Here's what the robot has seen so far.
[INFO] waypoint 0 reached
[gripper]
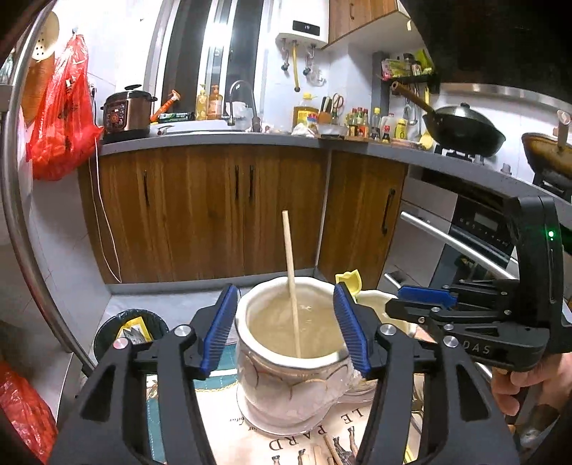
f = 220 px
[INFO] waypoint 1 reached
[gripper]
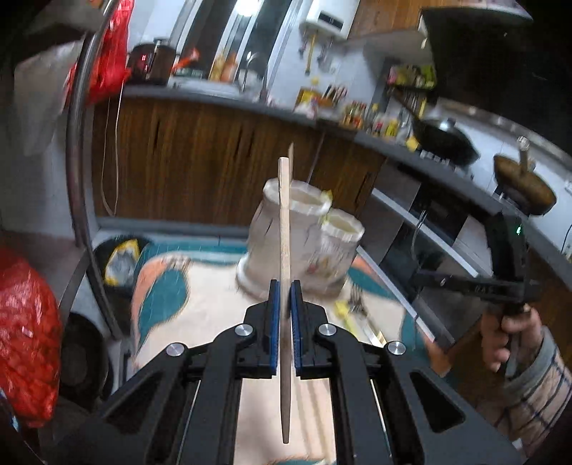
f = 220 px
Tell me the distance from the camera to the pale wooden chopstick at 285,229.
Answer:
0.138 metres
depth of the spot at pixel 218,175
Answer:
1.053 metres
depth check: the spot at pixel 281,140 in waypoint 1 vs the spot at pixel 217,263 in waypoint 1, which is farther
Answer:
the spot at pixel 281,140 in waypoint 1
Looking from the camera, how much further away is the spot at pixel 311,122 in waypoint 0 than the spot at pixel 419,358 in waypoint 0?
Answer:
1.193 metres
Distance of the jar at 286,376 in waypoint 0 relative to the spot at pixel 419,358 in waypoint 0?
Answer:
0.077 metres
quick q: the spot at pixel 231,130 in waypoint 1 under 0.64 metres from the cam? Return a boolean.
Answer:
false
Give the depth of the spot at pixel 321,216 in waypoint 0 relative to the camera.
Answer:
1.117 metres
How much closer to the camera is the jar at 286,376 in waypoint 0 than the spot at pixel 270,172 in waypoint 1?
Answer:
1.023 metres
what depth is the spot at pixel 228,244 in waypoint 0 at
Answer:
1.026 metres
